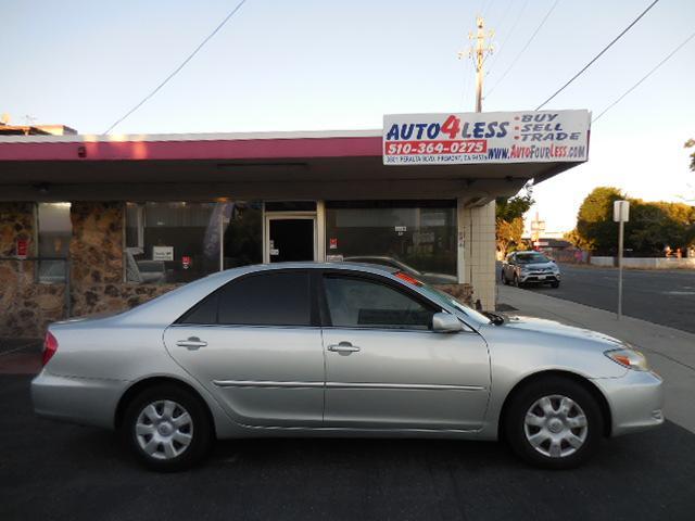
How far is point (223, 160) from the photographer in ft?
24.4

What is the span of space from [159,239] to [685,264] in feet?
165

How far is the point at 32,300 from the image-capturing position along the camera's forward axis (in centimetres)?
997

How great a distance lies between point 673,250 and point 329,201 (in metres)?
54.6

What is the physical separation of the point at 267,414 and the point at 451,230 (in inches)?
260

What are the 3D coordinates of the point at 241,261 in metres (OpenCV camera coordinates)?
(-1.96, 0.01, 10.16)

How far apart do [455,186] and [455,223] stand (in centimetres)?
79

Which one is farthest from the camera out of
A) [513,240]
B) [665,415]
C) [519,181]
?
[513,240]

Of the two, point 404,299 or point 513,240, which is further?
point 513,240

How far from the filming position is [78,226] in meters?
10.0

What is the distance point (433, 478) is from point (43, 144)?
6.60 m

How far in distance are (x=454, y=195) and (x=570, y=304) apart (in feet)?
27.5

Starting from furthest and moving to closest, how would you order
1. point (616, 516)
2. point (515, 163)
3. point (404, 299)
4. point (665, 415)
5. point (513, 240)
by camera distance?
point (513, 240) → point (515, 163) → point (665, 415) → point (404, 299) → point (616, 516)

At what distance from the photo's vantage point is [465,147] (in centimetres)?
701

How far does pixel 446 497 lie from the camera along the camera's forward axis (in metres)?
3.66

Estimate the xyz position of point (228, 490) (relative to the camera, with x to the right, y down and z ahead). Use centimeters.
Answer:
(-82, 159, 379)

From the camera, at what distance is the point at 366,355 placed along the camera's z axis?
3.98 meters

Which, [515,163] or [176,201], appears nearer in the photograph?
[515,163]

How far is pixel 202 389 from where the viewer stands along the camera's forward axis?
404 cm

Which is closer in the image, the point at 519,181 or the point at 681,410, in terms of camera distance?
the point at 681,410

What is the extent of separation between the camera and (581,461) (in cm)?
400

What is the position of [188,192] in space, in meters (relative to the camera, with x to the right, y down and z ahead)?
(-2.85, -1.22, 9.82)

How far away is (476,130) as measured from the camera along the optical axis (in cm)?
698
